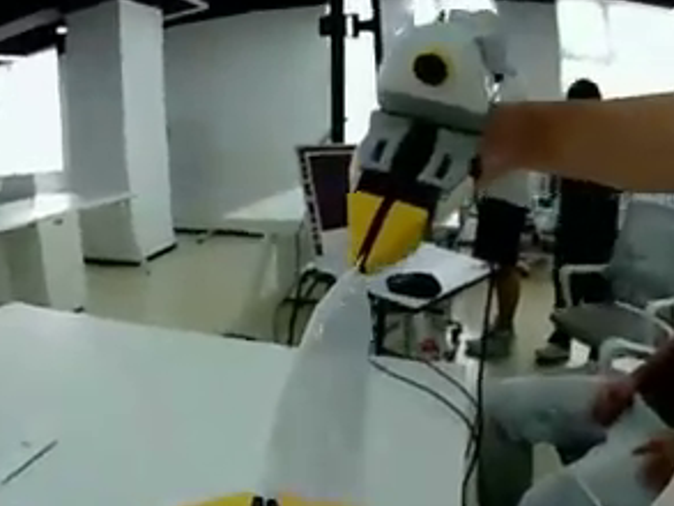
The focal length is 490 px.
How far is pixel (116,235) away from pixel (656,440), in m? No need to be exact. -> 4.57 metres
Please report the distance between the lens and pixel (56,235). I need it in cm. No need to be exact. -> 291 centimetres
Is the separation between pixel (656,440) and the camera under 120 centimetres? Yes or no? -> yes
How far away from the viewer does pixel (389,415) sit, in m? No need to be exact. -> 0.73 metres
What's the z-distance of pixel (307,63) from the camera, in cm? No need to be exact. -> 474 centimetres
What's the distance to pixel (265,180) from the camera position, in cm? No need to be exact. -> 511 centimetres
